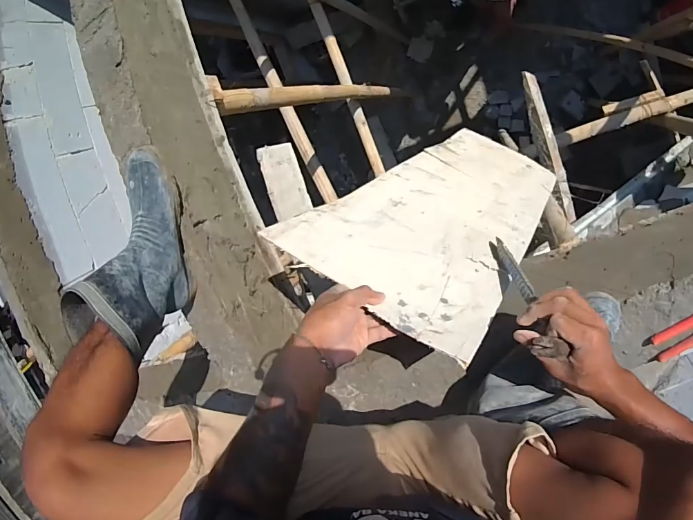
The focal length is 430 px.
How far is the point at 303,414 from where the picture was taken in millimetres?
384

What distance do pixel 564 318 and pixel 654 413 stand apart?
0.143 metres

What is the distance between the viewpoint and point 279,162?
2.878 feet

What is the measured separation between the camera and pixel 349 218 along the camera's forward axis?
2.057 ft

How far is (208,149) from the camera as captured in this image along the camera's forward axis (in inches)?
29.32

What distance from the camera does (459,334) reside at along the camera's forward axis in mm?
442

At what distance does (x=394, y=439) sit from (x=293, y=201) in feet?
1.885

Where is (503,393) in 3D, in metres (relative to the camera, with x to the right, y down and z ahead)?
(0.179, 0.160, 0.459)

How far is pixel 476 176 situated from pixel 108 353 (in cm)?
76.3

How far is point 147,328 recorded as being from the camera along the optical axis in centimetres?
51.4

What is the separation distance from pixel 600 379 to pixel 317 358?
0.276 metres

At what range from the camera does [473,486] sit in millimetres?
314

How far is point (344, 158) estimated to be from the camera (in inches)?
139.17

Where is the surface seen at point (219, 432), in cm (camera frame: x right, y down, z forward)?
(-13.8, 17.9, 40.6)

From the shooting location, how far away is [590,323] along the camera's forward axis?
0.346m

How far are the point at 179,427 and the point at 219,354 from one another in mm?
307

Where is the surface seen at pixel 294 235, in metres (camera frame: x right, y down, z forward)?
(-0.068, -0.031, 0.546)
